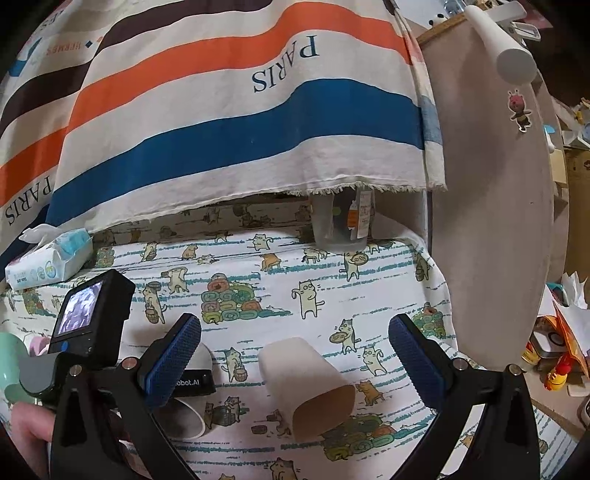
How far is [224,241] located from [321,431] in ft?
0.969

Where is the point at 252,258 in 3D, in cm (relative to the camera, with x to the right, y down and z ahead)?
(-5.3, 1.1, 27.9)

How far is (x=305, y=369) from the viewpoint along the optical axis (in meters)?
0.199

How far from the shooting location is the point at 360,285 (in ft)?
0.989

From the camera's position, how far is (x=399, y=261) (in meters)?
0.315

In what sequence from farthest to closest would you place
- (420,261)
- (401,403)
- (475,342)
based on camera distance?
(420,261), (475,342), (401,403)

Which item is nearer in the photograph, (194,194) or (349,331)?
(194,194)

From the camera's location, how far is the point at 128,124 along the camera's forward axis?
0.223 m

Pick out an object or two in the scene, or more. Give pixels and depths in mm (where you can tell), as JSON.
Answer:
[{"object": "tissue pack", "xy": [48, 258]}, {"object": "striped hanging cloth", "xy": [221, 110], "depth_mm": 244}, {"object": "clear plastic cup", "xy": [342, 221]}]

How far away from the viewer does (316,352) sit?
232mm

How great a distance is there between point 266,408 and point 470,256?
323 millimetres

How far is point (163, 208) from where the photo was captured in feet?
0.871

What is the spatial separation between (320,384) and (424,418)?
0.135 m

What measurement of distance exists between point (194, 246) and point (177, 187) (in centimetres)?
10.1

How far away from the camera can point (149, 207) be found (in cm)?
26.2

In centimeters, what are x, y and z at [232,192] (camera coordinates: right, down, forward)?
(-8.2, -7.4, 28.6)

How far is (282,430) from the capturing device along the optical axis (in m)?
0.180

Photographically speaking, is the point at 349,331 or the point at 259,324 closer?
the point at 259,324
